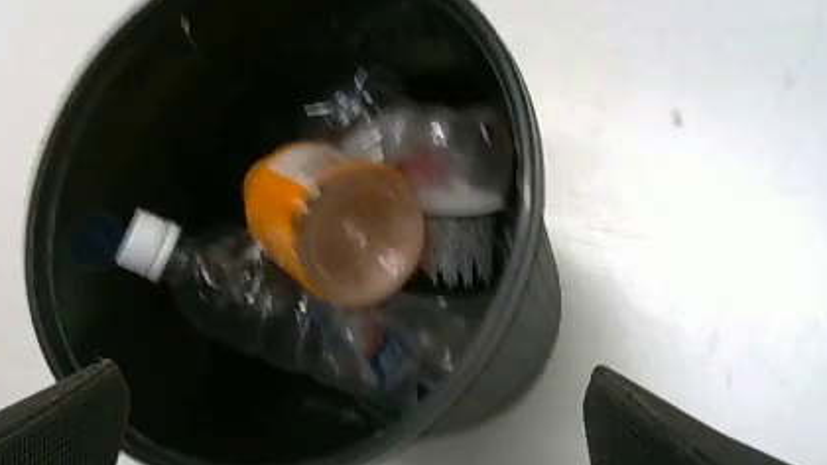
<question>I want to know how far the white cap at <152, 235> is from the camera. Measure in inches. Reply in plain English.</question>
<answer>The depth of the white cap at <152, 235> is 15.2 in.</answer>
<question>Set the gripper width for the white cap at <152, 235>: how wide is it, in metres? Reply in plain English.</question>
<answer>The real-world width of the white cap at <152, 235> is close to 0.023 m.</answer>
